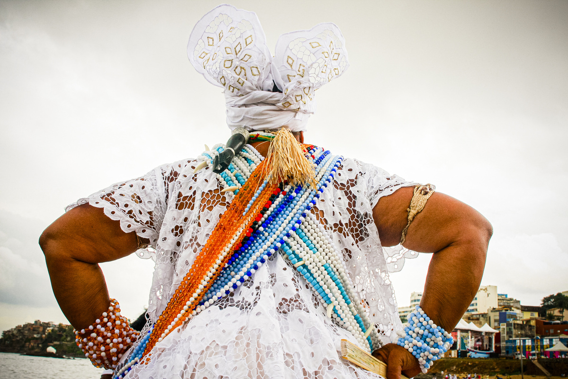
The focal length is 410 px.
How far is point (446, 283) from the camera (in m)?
0.82
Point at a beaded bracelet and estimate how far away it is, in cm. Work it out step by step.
Location: (107, 338)
Edge pixels: (91, 361), (119, 305)
Apparent size = √((119 − 91)² + (361 − 305)²) = 63 px
True size ≈ 13.7 cm
Distance = focal length × true size ÷ apparent size = 410 × 13.7 ÷ 63 = 89.2 cm
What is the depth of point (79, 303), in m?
0.86
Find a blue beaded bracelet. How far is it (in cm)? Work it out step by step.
Location: (424, 339)
Edge pixels: (409, 314), (437, 359)
Apparent size = √((437 − 409)² + (359 − 314)²) = 53 px
True size ≈ 10.4 cm
Distance = focal length × true size ÷ apparent size = 410 × 10.4 ÷ 53 = 80.5 cm
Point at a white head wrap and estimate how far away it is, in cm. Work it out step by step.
Location: (259, 70)
Edge pixels: (187, 46), (330, 80)
Apparent size = √((330 − 187)² + (80 − 46)²) = 147 px
True size ≈ 34.4 cm
Distance = focal length × true size ÷ apparent size = 410 × 34.4 ÷ 147 = 95.9 cm
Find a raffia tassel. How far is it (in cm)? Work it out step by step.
Location: (288, 161)
Edge pixels: (274, 137), (303, 184)
Apparent size = √((303 − 274)² + (184 − 137)²) = 55 px
True size ≈ 11.7 cm
Distance = focal length × true size ÷ apparent size = 410 × 11.7 ÷ 55 = 87.2 cm
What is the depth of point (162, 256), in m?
0.86
